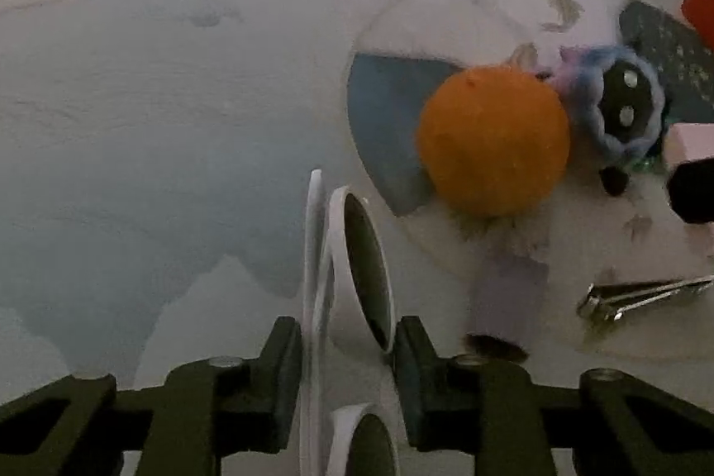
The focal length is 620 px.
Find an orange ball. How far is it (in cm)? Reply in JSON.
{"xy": [492, 131], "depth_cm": 19.3}
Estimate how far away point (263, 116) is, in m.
0.254
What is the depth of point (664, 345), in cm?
19.7
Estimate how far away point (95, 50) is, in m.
0.274
